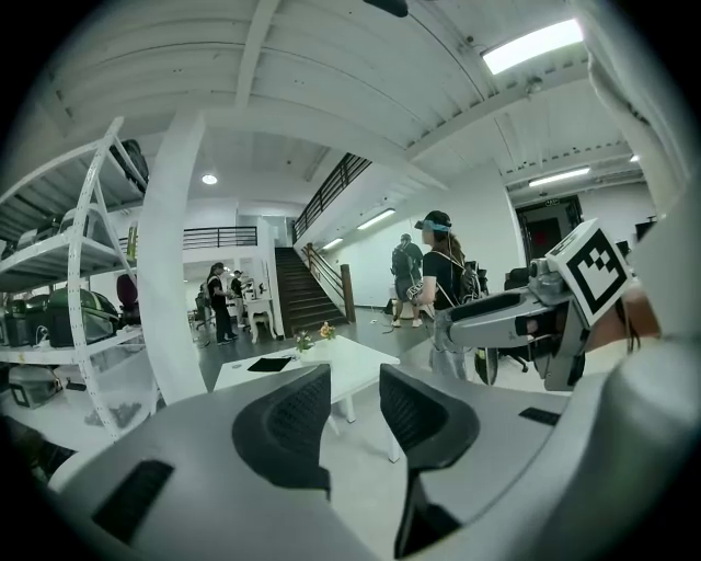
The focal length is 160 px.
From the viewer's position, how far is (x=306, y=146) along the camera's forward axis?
150.72 inches

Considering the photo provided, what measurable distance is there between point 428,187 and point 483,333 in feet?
11.926

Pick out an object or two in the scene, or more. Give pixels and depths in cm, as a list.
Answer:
- table (340,368): 70.6 cm

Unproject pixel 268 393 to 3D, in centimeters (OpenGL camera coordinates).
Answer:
(-4.0, -5.3, -6.6)

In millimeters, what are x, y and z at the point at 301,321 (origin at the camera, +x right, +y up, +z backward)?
(-1043, -786, -3254)

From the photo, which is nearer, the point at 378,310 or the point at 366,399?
the point at 366,399

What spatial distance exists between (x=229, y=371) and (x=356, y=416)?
109.3 cm

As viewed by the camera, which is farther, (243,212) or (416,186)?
(243,212)

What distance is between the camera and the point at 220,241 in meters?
4.923

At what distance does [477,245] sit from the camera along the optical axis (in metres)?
2.329

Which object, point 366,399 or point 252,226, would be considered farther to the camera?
point 252,226

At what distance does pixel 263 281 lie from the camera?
130.82 inches

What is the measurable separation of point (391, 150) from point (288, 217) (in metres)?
5.682

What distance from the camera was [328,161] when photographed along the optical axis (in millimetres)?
4553

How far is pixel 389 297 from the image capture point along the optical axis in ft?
13.139

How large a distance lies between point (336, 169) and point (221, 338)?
175.88 inches

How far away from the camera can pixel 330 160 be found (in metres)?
4.518

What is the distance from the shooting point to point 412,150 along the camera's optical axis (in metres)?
1.776
